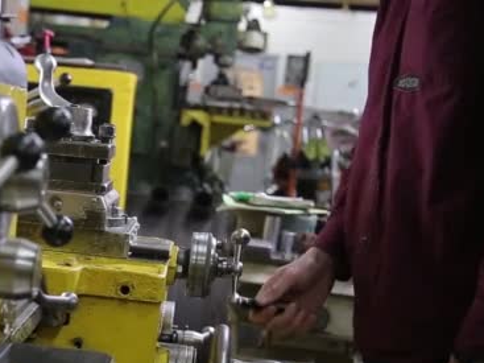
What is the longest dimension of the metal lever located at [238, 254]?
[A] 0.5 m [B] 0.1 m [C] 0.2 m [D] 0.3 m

B

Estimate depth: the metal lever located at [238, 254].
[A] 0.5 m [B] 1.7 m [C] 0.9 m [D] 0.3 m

B

